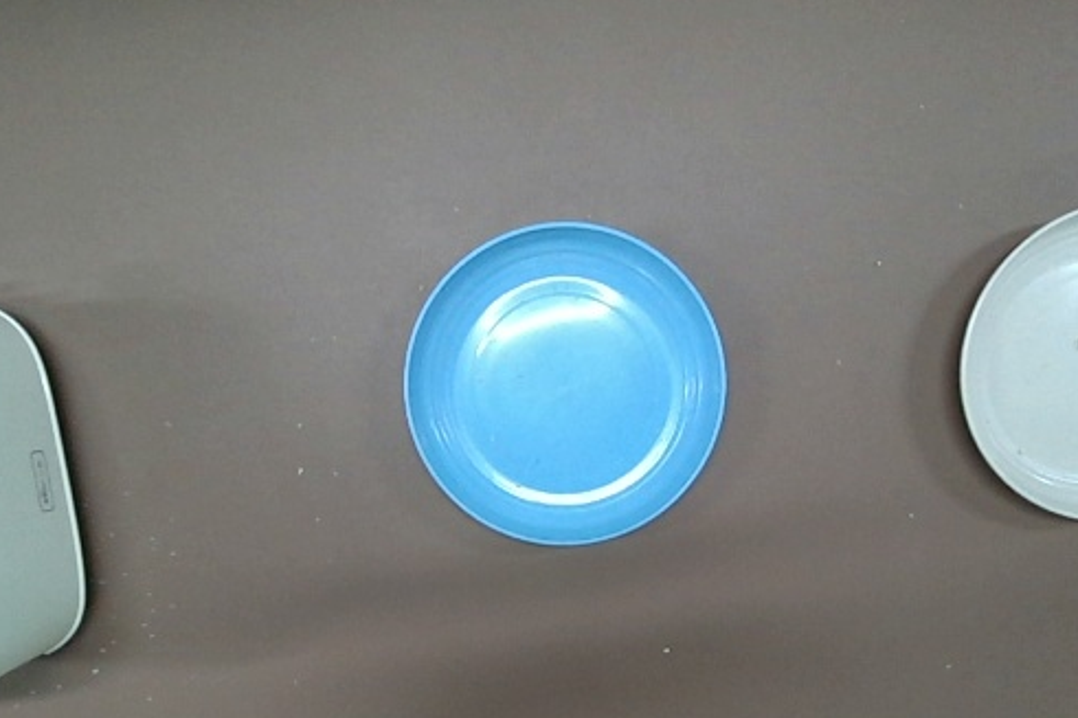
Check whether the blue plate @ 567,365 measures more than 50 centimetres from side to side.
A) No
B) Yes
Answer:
A
